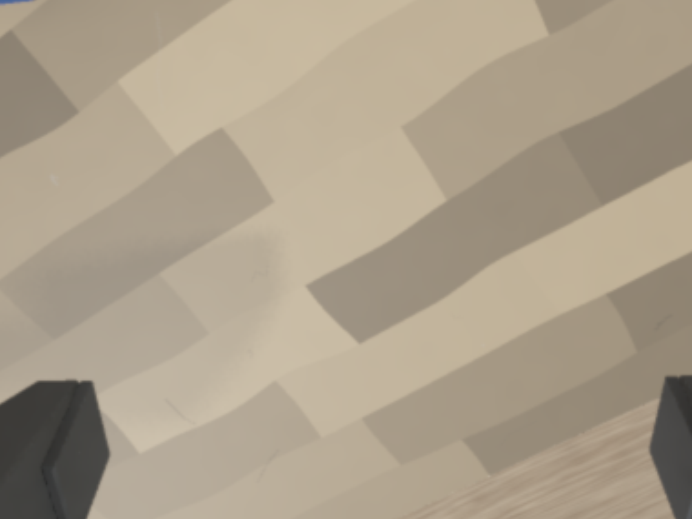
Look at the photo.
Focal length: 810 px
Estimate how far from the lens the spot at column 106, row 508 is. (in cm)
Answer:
32.6 centimeters.
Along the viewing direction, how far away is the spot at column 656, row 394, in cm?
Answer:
28.3 centimeters.
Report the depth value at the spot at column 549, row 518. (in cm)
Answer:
122.3 centimeters.
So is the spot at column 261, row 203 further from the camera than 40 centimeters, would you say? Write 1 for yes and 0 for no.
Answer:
0
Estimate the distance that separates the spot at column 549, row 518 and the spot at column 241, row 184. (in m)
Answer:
1.105 meters.
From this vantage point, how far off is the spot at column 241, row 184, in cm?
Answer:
25.2 centimeters.
